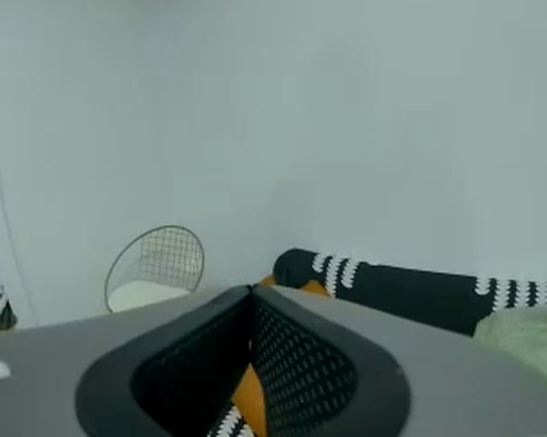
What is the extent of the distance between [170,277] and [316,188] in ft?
3.480

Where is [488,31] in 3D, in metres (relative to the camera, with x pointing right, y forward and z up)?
(0.729, 0.638, 0.570)

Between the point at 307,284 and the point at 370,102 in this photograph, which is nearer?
the point at 370,102

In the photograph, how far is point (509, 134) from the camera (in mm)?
725

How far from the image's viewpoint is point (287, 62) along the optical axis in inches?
42.15

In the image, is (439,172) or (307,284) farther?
(307,284)

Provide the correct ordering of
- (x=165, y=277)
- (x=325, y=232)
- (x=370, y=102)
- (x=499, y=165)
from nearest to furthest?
(x=499, y=165) < (x=370, y=102) < (x=325, y=232) < (x=165, y=277)

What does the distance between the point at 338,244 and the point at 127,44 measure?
5.406ft

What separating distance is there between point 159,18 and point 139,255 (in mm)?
1522

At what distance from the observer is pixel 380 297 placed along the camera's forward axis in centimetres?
112.3

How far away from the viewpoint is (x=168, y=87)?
147.8cm

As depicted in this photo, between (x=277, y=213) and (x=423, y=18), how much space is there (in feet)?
3.432

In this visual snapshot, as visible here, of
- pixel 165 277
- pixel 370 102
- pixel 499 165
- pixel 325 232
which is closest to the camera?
pixel 499 165

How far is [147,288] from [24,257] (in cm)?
70.5

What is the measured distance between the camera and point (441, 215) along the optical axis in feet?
3.145

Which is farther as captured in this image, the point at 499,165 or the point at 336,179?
the point at 336,179

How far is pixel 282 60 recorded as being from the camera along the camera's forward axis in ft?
3.544

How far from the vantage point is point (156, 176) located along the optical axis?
1651 millimetres

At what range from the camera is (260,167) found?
1.318 m

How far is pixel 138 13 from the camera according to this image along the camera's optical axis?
1281mm

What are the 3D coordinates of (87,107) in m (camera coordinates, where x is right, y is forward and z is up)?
(-1.039, 1.238, 0.578)

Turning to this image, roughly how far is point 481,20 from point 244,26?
3.351ft

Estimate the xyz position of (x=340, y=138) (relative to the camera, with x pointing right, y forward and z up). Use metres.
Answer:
(0.278, 1.073, 0.323)
